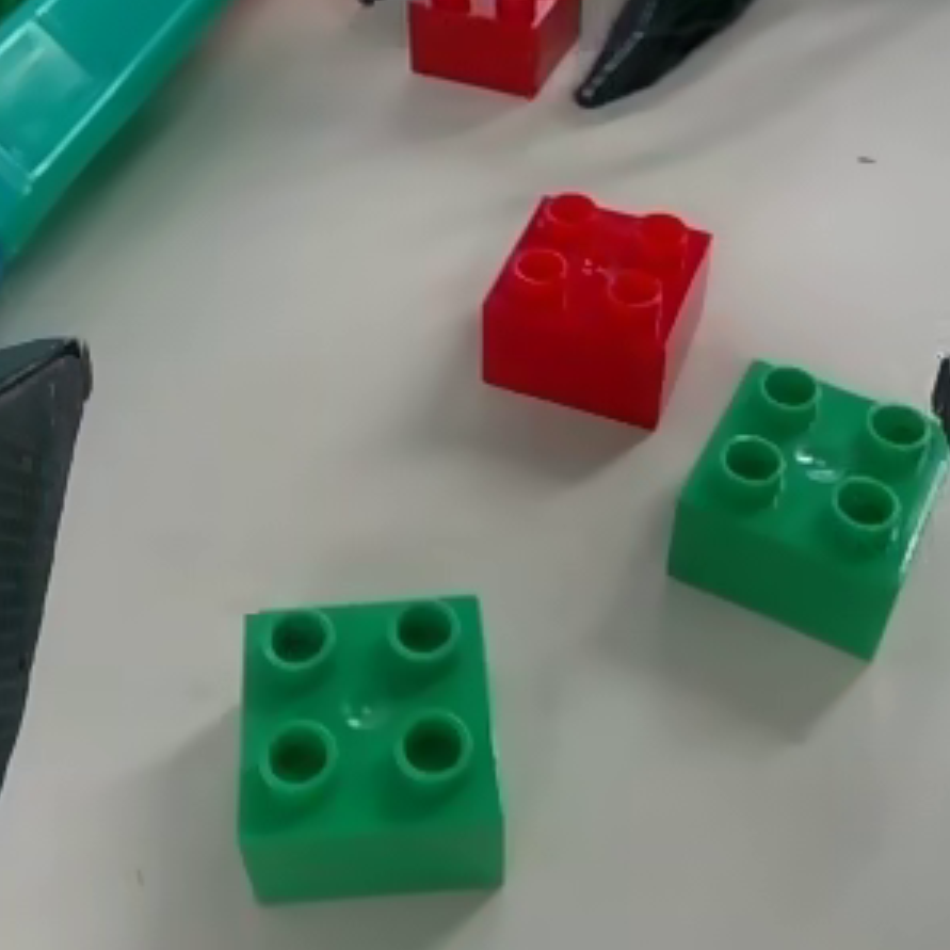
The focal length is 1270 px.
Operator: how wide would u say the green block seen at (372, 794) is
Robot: 0.031m
